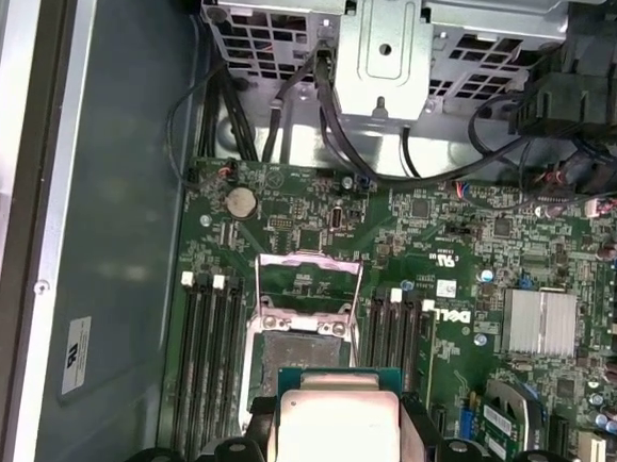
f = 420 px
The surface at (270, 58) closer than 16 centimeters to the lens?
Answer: no
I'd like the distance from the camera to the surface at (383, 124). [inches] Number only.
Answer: 8.8
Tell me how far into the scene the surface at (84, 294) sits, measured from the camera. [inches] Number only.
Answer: 7.0
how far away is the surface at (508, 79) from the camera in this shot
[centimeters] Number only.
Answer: 26.9
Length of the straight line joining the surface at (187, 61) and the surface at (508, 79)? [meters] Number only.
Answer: 0.208
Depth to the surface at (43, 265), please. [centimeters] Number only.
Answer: 14.0
